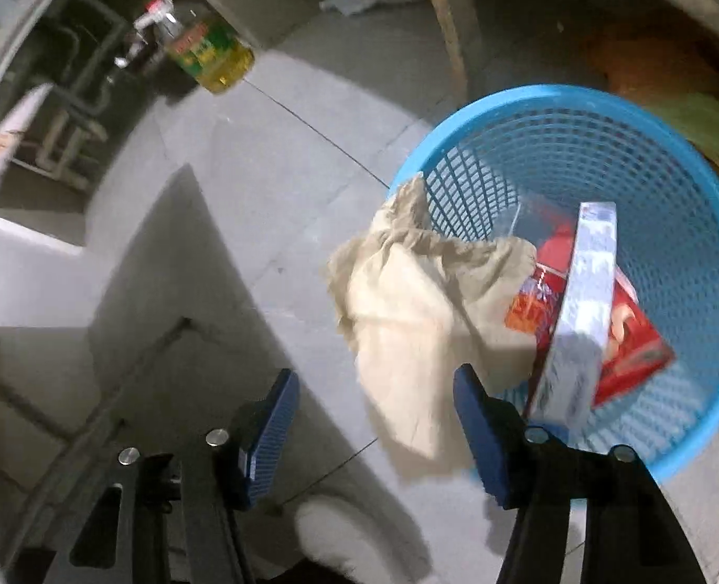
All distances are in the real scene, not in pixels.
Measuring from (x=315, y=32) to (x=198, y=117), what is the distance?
38.4 centimetres

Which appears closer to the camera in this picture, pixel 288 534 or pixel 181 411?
pixel 288 534

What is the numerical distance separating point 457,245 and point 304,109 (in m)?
0.501

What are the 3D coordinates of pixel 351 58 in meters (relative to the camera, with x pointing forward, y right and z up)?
(0.519, -0.022, 0.464)

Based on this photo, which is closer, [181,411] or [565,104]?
[565,104]

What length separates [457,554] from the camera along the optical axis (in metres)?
0.289

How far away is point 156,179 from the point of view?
2.395ft

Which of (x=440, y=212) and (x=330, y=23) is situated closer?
(x=440, y=212)

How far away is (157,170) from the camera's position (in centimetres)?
74.1

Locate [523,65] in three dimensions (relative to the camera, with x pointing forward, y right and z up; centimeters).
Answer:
(36.8, 25.3, 36.0)

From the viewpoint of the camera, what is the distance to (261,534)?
401mm

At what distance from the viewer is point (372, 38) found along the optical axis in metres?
0.512

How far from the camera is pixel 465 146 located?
182 mm

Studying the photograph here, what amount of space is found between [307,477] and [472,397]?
386 millimetres

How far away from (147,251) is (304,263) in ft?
1.630

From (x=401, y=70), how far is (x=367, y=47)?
0.126 meters

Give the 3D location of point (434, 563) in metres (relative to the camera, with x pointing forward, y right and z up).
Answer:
(0.295, 0.091, -0.348)

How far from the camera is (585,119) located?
0.154 meters

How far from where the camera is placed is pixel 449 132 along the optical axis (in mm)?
170

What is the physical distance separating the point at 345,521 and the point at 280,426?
0.331 metres

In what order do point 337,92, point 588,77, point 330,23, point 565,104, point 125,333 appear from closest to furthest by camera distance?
1. point 565,104
2. point 588,77
3. point 337,92
4. point 330,23
5. point 125,333

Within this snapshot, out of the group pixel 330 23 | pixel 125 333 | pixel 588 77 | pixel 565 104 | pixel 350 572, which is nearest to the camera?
pixel 565 104

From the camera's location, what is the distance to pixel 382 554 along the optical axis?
29.8 centimetres
